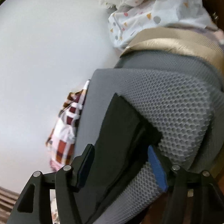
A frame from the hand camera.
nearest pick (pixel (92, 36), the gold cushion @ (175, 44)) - the gold cushion @ (175, 44)
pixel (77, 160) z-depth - 8.6 cm
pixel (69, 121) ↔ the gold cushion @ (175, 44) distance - 59.5 cm
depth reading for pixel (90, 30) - 57.6 cm
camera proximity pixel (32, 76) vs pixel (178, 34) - pixel (178, 34)
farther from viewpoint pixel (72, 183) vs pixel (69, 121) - pixel (69, 121)
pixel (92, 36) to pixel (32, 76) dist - 46.8 cm
